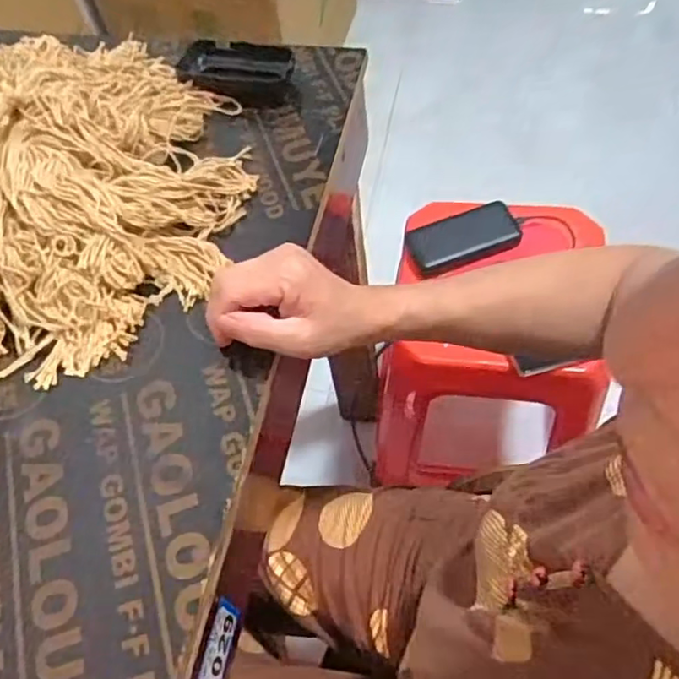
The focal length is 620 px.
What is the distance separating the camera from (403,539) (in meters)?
0.575

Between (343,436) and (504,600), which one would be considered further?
(343,436)

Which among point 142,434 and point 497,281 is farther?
point 497,281

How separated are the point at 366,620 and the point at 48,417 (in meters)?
0.338

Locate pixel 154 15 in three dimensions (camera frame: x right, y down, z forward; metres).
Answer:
(-0.444, -0.779, 1.496)

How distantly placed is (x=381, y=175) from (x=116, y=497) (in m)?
1.715

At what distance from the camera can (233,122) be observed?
0.578m

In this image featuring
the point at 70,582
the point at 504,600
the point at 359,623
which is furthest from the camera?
the point at 359,623

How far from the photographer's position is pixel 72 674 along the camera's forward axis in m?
0.352

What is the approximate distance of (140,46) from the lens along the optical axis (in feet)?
2.130

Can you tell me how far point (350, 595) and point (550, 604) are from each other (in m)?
0.351

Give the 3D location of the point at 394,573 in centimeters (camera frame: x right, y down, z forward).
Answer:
(5.0, 21.3, 56.6)

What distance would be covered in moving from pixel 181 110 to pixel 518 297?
345 millimetres

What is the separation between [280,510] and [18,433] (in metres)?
0.294

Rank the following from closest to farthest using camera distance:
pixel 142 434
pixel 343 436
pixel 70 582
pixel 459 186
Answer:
pixel 70 582 < pixel 142 434 < pixel 343 436 < pixel 459 186

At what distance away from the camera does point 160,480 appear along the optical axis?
410 millimetres

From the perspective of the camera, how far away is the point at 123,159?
1.691 ft

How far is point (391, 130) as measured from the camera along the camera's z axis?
1912 mm

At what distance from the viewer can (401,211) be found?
2.057 m

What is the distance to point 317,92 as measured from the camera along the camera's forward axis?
1.958ft

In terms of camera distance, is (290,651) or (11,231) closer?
(11,231)

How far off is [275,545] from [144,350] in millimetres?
267

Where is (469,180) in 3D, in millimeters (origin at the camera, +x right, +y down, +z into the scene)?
(437, -533, 2083)
